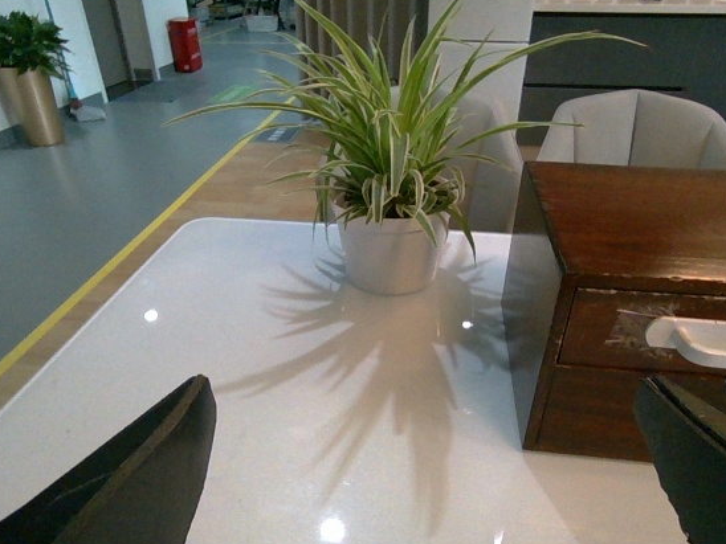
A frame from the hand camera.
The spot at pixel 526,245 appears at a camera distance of 57.3 centimetres.
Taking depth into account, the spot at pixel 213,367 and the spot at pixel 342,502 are 24.7 centimetres apart.
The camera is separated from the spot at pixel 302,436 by 53.8 centimetres.
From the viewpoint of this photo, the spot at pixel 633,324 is 41.6 centimetres away.
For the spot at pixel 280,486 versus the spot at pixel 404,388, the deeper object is the spot at pixel 404,388.
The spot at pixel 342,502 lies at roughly 46.9 centimetres from the camera.
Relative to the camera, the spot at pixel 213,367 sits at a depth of 63.3 centimetres.
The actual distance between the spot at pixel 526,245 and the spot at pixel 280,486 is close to 35.2 centimetres.
